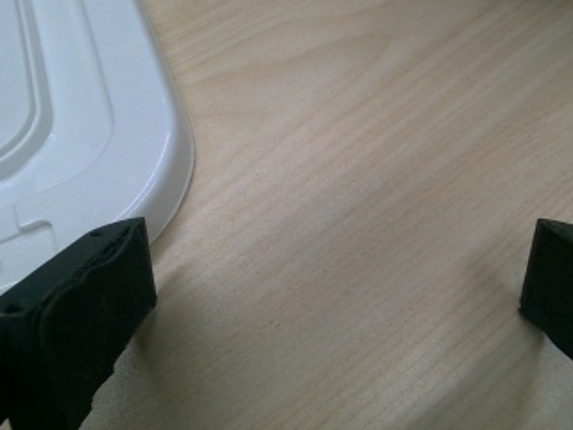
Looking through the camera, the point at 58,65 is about 12.8 cm away.
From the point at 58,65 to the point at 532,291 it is 15.0 cm.
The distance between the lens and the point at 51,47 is 13.2 cm.
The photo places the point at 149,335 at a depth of 9.6 cm.
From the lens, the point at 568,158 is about 11.4 cm away.
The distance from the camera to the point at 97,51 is 12.4 cm.
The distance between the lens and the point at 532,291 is 8.1 cm.
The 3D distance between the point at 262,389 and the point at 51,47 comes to 12.8 cm.
